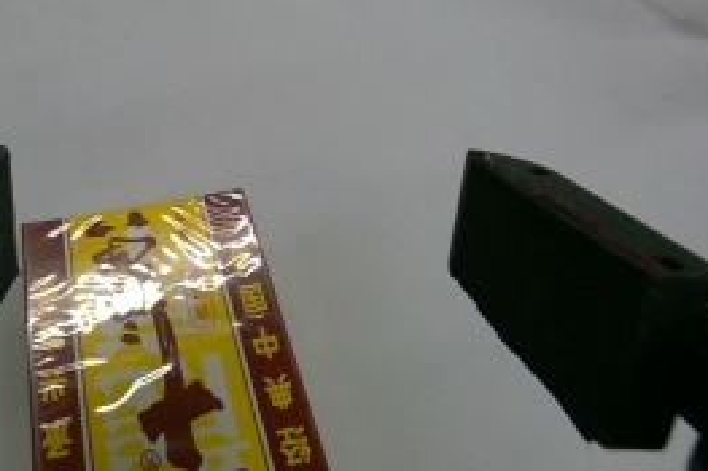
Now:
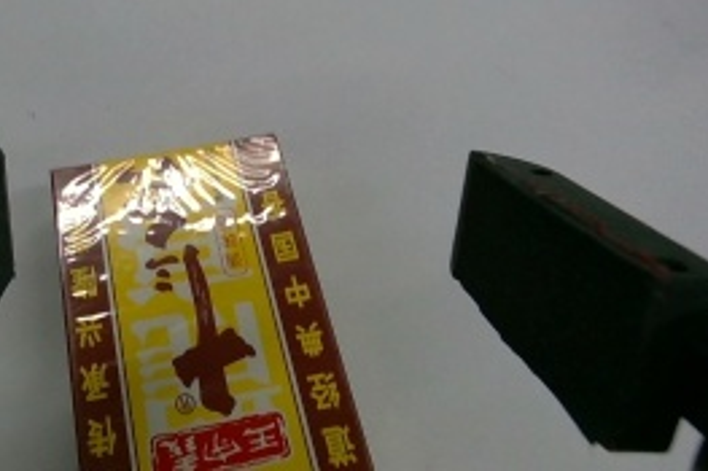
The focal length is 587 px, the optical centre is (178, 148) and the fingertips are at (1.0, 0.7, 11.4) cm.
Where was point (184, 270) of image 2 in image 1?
[151, 322]
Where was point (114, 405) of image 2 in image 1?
[76, 462]
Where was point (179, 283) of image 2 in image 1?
[146, 335]
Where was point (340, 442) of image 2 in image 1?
out of view
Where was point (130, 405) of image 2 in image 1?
[92, 461]
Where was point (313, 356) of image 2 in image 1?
[283, 409]
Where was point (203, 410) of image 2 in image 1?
[168, 467]
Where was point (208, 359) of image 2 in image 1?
[175, 413]
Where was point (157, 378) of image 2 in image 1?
[121, 433]
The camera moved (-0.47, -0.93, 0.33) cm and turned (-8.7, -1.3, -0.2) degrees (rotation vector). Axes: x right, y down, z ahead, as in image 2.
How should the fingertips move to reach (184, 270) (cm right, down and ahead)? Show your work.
Match in image 1: (151, 322)
Lens distortion: small
With the camera's turn undone = (151, 322) rotated by (8.7, 1.3, 0.2) degrees = (165, 228)
Disparity in y = 228 - 270 = -42 px
Pixels from centre = 228 - 148 = 80 px
Depth = (focal length * move down - pixels from centre * move ahead) / disparity = (587 * (-0.93) - 80 * 0.33) / (-42) = (-545.91 - 26.4) / (-42) = -572.31 / (-42) = 13.6 cm
Right of the camera = (x - centre x) * depth / focal length = (184 - 178) * 13.6 / 587 = 0.1 cm
Down from the camera = (y - centre y) * depth / focal length = (270 - 148) * 13.6 / 587 = 2.8 cm
From the fingertips = (right, down, depth) - fingertips = (0.1, 2.8, 13.6) - (1.0, 0.7, 11.4) = (-0.9, 2.1, 2.2) cm
Between the fingers? no
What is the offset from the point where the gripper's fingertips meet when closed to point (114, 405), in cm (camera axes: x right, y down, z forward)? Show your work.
Match in image 1: (76, 462)
Lens distortion: small
With the camera's turn undone = (76, 462) rotated by (8.7, 1.3, 0.2) degrees = (95, 354)
Disparity in y = 354 - 405 = -51 px
Pixels from centre = 354 - 148 = 206 px
Depth = (focal length * move down - pixels from centre * move ahead) / disparity = (587 * (-0.93) - 206 * 0.33) / (-51) = (-545.91 - 67.98) / (-51) = -613.89 / (-51) = 12.0 cm
Right of the camera = (x - centre x) * depth / focal length = (114 - 178) * 12.0 / 587 = -1.3 cm
Down from the camera = (y - centre y) * depth / focal length = (405 - 148) * 12.0 / 587 = 5.3 cm
From the fingertips = (right, down, depth) - fingertips = (-1.3, 5.3, 12.0) - (1.0, 0.7, 11.4) = (-2.3, 4.6, 0.6) cm
Between the fingers? no
